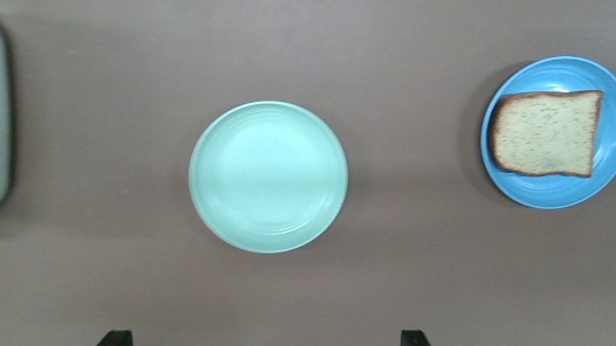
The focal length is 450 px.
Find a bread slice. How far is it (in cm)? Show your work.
Pixel: (544, 131)
Edge pixels: (491, 131), (595, 134)
Span in the image = sqrt((595 - 491)^2 + (134 - 131)^2) = 104 px
Actual span: about 13.6 cm
Depth = focal length * actual span / span in the image = 450 * 13.6 / 104 = 58.8 cm
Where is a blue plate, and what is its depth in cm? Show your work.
Pixel: (559, 73)
Edge pixels: (500, 189), (613, 76)
Span in the image = sqrt((613 - 500)^2 + (189 - 76)^2) = 160 px
Actual span: about 20.0 cm
Depth = focal length * actual span / span in the image = 450 * 20.0 / 160 = 56.2 cm
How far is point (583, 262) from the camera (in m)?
0.643
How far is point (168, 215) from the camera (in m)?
0.610
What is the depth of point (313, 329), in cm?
65.0
